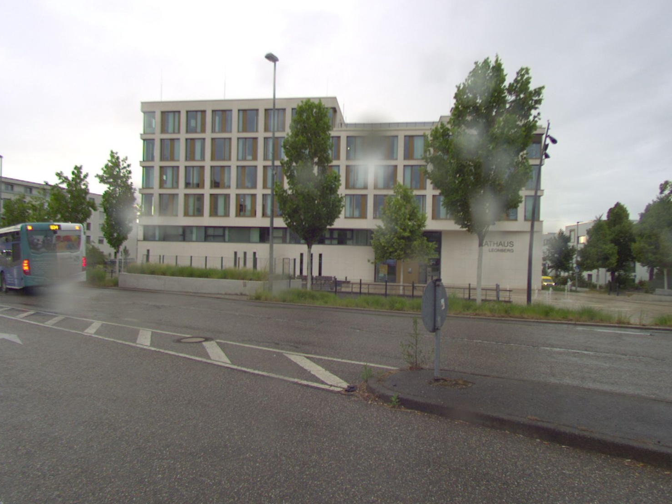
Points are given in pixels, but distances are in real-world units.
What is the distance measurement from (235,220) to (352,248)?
1418cm

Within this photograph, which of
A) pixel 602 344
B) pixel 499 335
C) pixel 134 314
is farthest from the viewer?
pixel 134 314

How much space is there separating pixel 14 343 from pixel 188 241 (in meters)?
47.7

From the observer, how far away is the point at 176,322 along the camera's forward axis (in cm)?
1143

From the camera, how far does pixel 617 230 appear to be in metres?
70.3

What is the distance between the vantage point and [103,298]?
1899cm

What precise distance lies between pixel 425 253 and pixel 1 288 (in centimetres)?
2309

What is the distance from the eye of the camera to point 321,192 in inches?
703

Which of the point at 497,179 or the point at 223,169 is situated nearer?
the point at 497,179

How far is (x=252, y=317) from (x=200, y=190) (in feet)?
146

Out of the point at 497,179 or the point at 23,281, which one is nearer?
the point at 497,179

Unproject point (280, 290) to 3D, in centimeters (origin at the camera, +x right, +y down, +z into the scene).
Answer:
(-226, 151, 1839)

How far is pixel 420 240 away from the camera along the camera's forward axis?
29.2 metres

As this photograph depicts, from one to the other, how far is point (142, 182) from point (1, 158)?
18.0 meters

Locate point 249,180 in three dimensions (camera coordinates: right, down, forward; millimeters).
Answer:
(-10503, -8463, 54817)

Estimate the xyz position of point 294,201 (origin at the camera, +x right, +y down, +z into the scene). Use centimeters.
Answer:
(-174, -208, 1892)

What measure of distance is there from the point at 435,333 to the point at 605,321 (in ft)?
16.7

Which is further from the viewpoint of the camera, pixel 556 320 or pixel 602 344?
pixel 556 320

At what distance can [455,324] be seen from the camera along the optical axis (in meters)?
11.6

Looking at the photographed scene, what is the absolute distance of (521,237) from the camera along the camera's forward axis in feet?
163

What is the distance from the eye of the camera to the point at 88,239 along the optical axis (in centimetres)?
2009

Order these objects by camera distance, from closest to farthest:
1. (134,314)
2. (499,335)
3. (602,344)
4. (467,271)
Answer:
1. (602,344)
2. (499,335)
3. (134,314)
4. (467,271)

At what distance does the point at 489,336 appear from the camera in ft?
30.8
